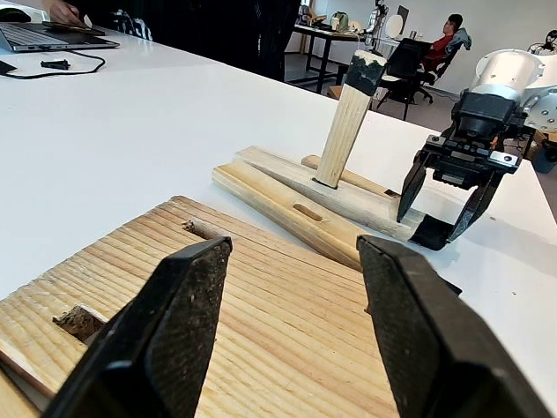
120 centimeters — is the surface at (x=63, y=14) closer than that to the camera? yes
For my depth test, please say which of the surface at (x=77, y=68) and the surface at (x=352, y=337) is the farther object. the surface at (x=77, y=68)
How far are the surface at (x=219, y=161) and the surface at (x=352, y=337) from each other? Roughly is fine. 27 centimeters
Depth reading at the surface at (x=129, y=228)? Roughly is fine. 19 centimeters
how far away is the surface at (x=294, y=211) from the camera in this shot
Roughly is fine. 24 centimeters
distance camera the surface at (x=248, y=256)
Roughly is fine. 19 centimeters
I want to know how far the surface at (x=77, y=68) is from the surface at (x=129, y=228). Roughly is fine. 54 centimeters
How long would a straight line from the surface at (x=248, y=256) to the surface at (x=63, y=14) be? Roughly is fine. 106 centimeters
